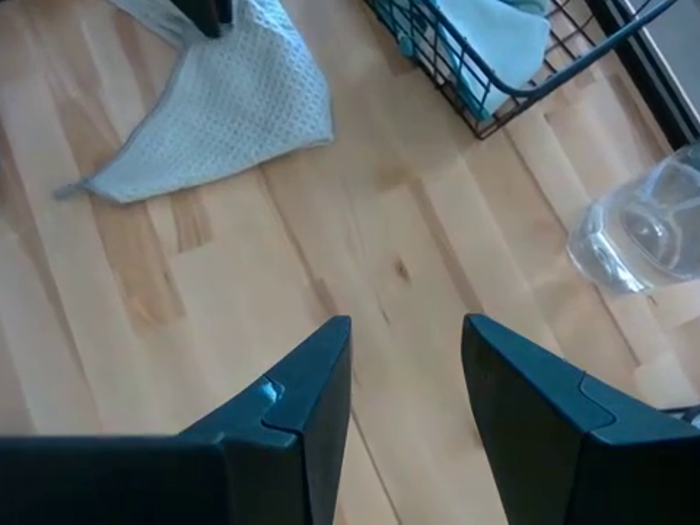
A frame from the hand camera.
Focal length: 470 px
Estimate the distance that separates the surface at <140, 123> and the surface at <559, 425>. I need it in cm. 43.1
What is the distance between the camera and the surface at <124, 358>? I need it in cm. 38.0
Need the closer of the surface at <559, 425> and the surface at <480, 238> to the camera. surface at <559, 425>
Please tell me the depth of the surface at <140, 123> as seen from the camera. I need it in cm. 41.5
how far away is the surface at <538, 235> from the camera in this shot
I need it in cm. 40.0
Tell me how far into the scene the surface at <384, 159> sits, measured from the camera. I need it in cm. 41.4
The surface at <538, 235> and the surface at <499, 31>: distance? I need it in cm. 17.1
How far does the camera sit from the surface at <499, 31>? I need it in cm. 37.5
